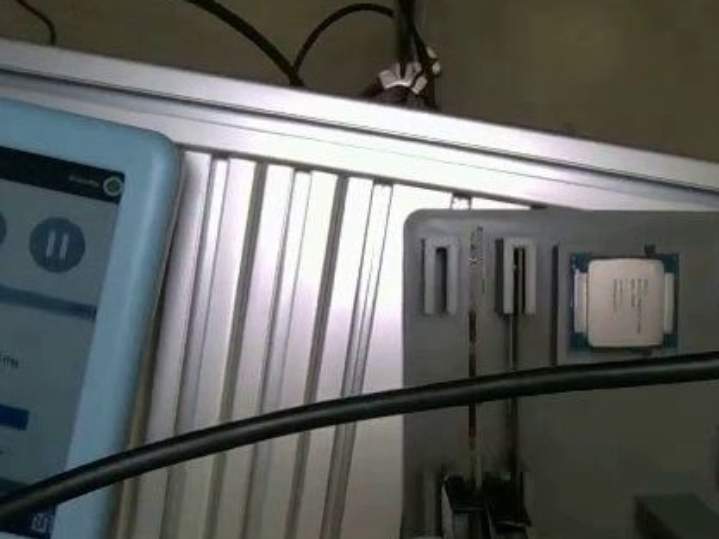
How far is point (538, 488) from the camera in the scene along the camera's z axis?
1.061 feet

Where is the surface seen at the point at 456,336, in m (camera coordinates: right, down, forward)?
(0.047, 0.033, 0.328)

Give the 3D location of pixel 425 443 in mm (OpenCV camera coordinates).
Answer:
(32, 85, 325)

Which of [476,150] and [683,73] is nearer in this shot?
[476,150]

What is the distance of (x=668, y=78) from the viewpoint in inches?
46.15

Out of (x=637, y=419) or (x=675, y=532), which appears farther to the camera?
(x=637, y=419)

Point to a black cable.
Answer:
[654,369]

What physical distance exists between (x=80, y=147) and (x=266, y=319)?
0.367ft

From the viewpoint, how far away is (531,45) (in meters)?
1.18

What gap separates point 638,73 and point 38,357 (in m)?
1.14

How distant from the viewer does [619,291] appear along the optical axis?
313 mm

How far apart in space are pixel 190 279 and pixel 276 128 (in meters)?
0.09

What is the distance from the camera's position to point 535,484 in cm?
32.4

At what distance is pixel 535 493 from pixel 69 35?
1.14 m

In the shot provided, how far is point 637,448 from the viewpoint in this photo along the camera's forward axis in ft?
1.06

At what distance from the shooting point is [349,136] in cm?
34.5

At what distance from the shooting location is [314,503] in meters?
0.34

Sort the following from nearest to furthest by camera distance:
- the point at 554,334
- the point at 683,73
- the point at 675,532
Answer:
the point at 675,532 → the point at 554,334 → the point at 683,73

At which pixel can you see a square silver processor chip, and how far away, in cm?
[628,302], 31.3 cm
